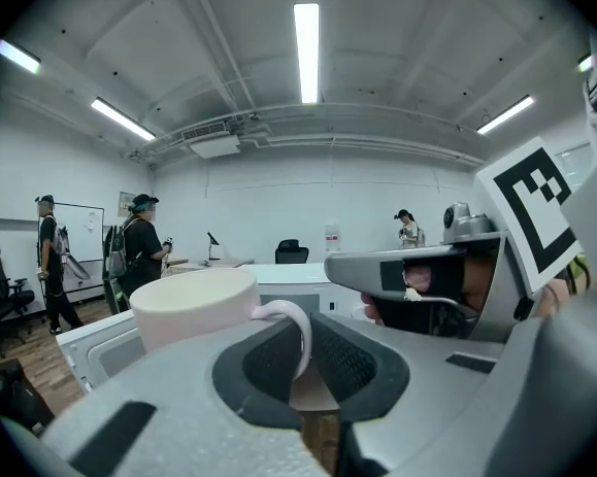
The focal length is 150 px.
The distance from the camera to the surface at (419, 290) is 0.3 feet.
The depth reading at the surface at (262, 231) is 9.4 feet.
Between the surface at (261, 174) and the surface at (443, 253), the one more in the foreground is the surface at (443, 253).
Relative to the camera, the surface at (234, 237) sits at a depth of 9.6 feet.
